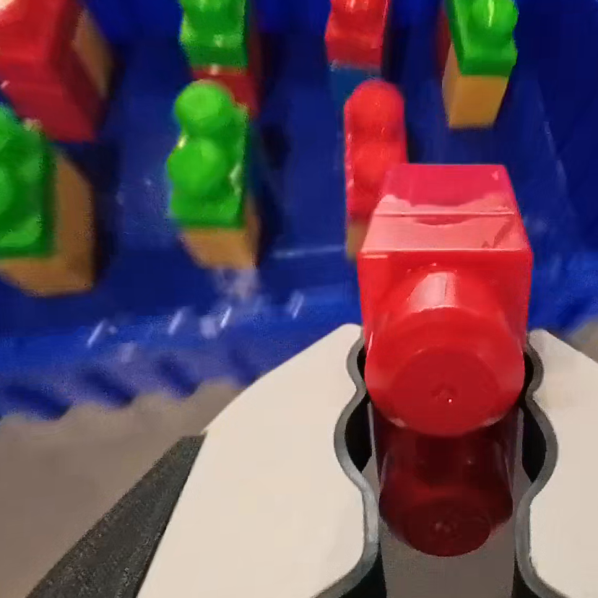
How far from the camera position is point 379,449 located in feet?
0.368

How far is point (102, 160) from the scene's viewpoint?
399mm

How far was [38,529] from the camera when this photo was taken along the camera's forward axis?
315 mm

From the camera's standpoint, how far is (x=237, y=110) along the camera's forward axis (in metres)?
0.327

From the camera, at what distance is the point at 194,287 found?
0.360 meters

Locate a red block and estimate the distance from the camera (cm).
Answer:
(444, 256), 10.1 cm

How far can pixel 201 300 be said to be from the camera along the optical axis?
1.166 feet

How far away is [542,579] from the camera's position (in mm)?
61
